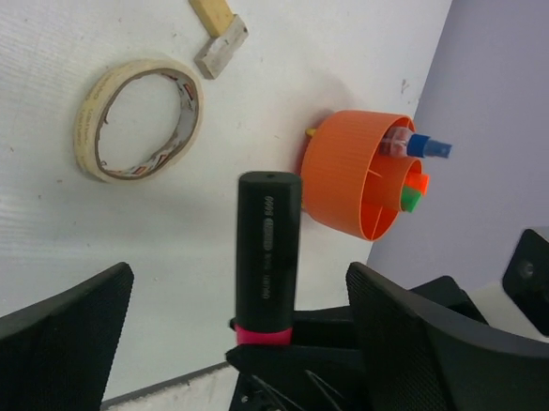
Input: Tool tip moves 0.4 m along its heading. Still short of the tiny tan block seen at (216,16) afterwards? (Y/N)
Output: N.
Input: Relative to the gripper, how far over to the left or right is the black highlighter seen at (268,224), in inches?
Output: Roughly 0.5 in to the right.
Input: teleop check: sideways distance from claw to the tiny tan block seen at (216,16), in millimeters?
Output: About 20 mm to the left.
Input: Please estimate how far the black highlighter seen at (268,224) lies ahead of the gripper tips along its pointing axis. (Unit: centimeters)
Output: About 1.6 cm.
